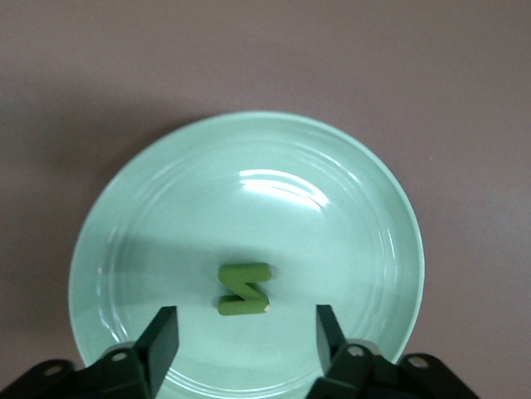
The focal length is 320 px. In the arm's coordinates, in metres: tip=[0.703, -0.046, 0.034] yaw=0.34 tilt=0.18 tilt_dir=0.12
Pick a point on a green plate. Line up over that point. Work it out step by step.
Green plate: at (275, 189)
Going straight down, the gripper lands at: (241, 295)
Offset right in the picture ~ 0.022 m
Offset up in the picture ~ 0.062 m
Picture right, in the arm's axes = (cos(yaw), sin(yaw)) = (cos(0.34), sin(0.34)) = (0.943, 0.333)
Picture up, in the arm's axes = (-sin(yaw), cos(yaw)) = (-0.333, 0.943)
Move = offset right * picture right + offset up * picture up = 0.022 * (0.943, 0.333) + 0.062 * (-0.333, 0.943) = (0.000, 0.066) m
Goal = tip + move = (0.703, -0.046) + (0.000, 0.066) = (0.703, 0.020) m
Distance to move = sqrt(0.000**2 + 0.066**2) = 0.066 m
Lined up before the move (within 0.02 m)? 0.066 >= 0.02, so no
